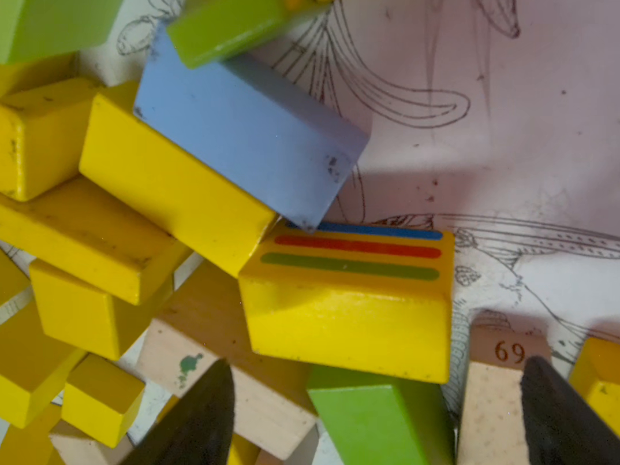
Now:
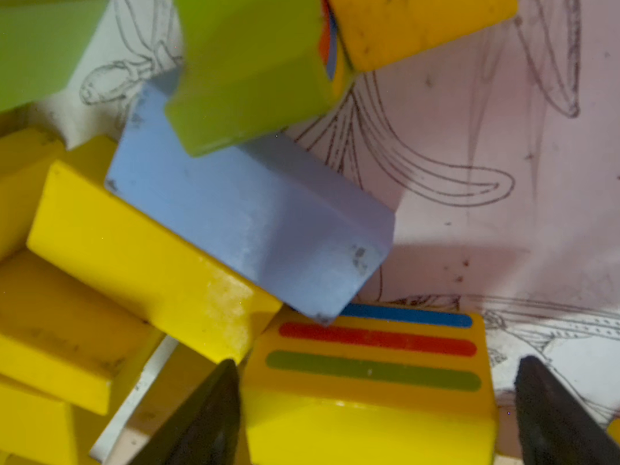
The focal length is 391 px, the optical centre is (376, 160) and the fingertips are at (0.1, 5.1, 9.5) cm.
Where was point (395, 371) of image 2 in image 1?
[366, 266]
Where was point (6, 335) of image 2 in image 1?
[62, 233]
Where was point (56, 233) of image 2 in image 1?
[99, 157]
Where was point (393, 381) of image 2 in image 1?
[363, 273]
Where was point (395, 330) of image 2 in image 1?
[373, 241]
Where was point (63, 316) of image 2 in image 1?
[105, 224]
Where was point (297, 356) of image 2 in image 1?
[286, 256]
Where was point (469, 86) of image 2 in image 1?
[422, 15]
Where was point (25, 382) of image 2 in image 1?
[77, 276]
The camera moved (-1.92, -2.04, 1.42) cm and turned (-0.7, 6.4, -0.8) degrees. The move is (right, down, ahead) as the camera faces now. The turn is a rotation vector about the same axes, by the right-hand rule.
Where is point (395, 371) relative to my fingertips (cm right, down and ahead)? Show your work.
Match in image 1: (366, 266)
Lens distortion: small
Without the rotation = (366, 266) rotated by (0.7, -6.4, 0.8) degrees = (321, 261)
Shift in y = 261 - 371 = -110 px
Pixels from centre = 261 - 160 = 101 px
Depth = (focal length * move down - pixels from centre * move ahead) / shift = (391 * (-2.04) - 101 * 1.42) / (-110) = (-797.64 - 143.42) / (-110) = -941.06 / (-110) = 8.6 cm
Right of the camera ~ 0.4 cm
Down from the camera ~ 4.3 cm
Offset = (right, down, depth) - fingertips = (0.4, 4.3, 8.6) - (0.1, 5.1, 9.5) = (0.3, -0.8, -0.9) cm
Would the fingertips close on that exact spot? maybe
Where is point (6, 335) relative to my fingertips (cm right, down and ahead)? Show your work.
Match in image 1: (62, 233)
Lens distortion: small
Without the rotation = (62, 233) rotated by (0.7, -6.4, 0.8) degrees = (-18, 230)
Shift in y = 230 - 335 = -105 px
Pixels from centre = 230 - 160 = 70 px
Depth = (focal length * move down - pixels from centre * move ahead) / shift = (391 * (-2.04) - 70 * 1.42) / (-105) = (-797.64 - 99.4) / (-105) = -897.04 / (-105) = 8.5 cm
Right of the camera ~ -8.1 cm
Down from the camera ~ 3.6 cm
Offset = (right, down, depth) - fingertips = (-8.1, 3.6, 8.5) - (0.1, 5.1, 9.5) = (-8.2, -1.5, -1.0) cm
Would the fingertips close on that exact spot? no
